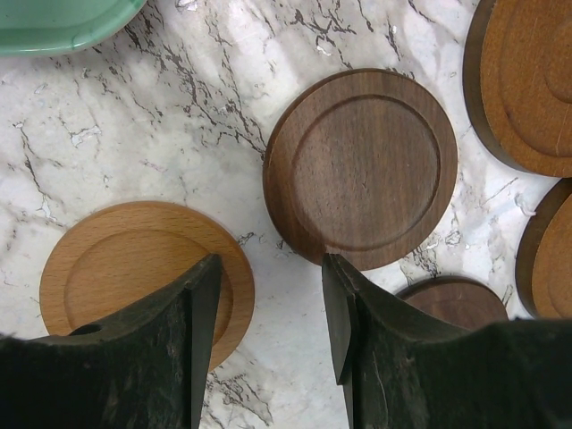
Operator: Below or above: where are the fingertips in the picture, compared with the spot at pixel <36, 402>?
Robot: above
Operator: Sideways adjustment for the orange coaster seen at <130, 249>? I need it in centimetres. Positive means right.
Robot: -5.9
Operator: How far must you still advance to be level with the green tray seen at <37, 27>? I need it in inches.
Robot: 1.8
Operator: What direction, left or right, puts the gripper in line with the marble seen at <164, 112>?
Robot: left
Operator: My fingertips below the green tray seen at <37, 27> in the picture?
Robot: yes
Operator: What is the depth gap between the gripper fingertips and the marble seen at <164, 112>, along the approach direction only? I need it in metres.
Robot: 0.040
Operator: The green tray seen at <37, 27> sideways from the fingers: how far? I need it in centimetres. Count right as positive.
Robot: -7.9
